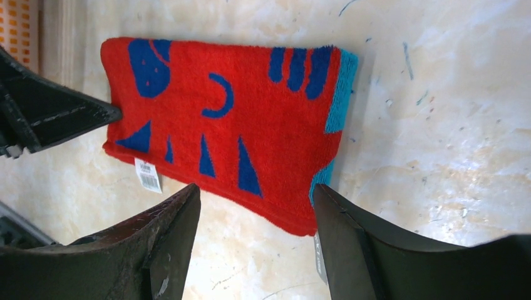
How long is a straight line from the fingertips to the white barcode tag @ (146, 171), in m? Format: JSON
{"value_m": 0.189}
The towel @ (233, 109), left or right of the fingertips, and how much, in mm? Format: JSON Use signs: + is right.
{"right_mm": -22}
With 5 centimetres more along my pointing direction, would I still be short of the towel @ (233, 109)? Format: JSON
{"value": true}
